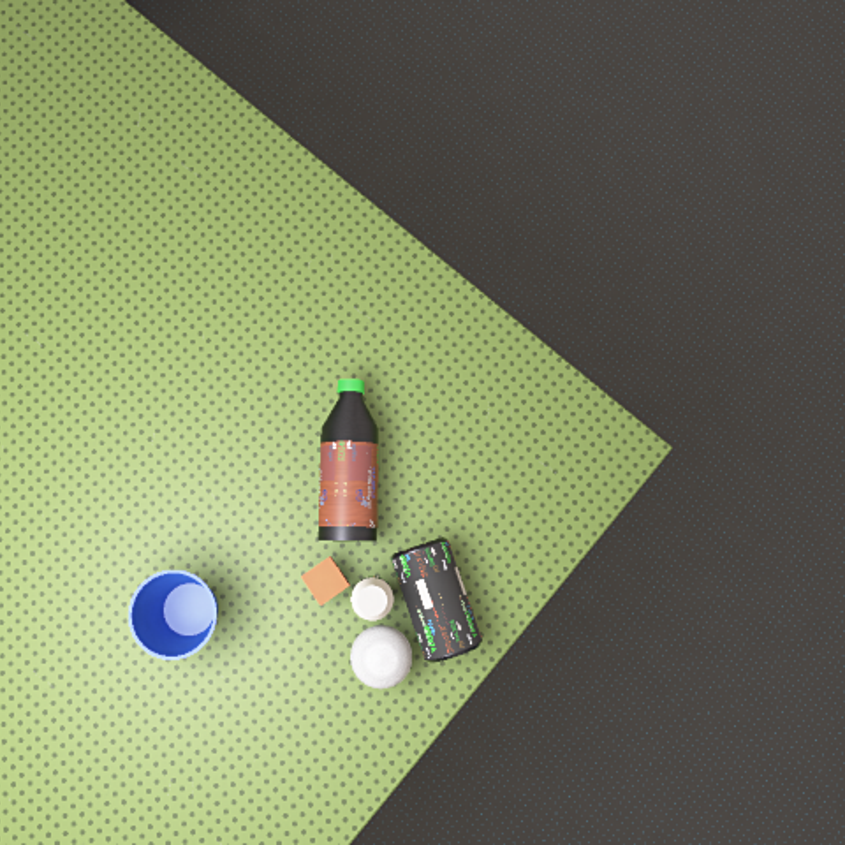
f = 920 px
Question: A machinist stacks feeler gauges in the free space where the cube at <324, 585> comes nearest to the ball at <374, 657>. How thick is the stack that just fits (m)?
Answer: 0.049 meters

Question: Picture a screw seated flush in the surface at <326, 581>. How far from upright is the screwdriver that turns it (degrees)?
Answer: 0 degrees

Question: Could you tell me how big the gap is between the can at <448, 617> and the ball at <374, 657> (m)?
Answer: 0.010 meters

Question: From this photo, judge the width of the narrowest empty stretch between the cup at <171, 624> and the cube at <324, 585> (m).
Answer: 0.094 meters

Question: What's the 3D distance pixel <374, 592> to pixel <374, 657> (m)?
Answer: 0.082 meters

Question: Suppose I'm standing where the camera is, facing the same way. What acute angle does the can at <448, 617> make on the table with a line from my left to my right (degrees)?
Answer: 71 degrees

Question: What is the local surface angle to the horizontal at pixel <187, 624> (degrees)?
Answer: 1 degree

